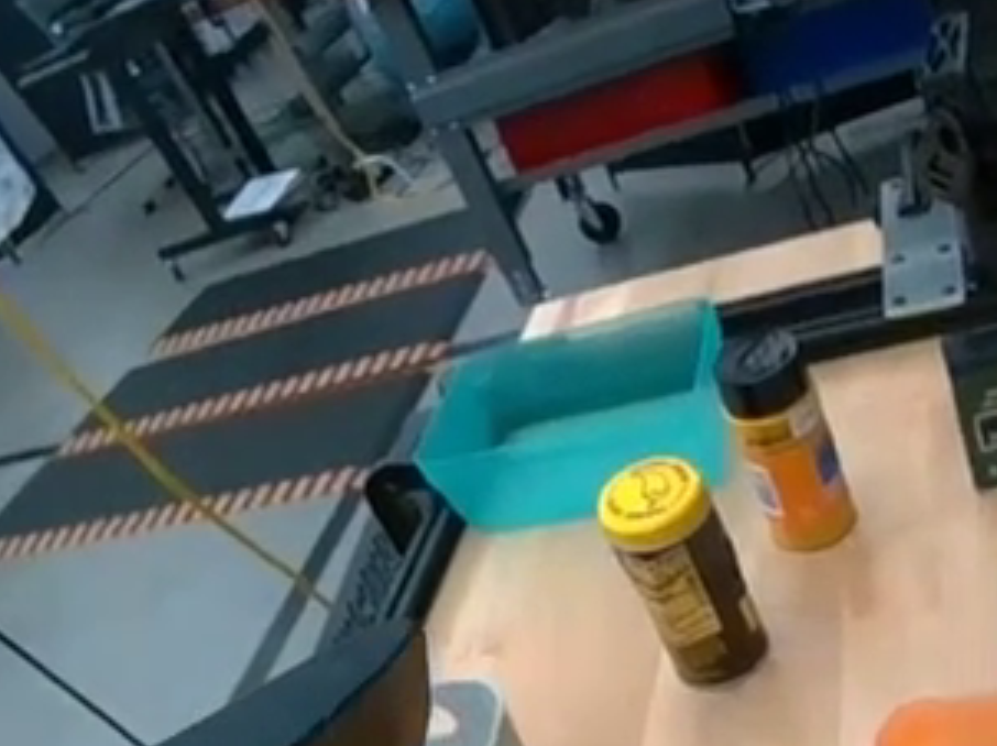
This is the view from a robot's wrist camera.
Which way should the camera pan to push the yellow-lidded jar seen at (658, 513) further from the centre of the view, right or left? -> left
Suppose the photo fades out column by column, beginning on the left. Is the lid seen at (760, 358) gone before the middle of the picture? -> no
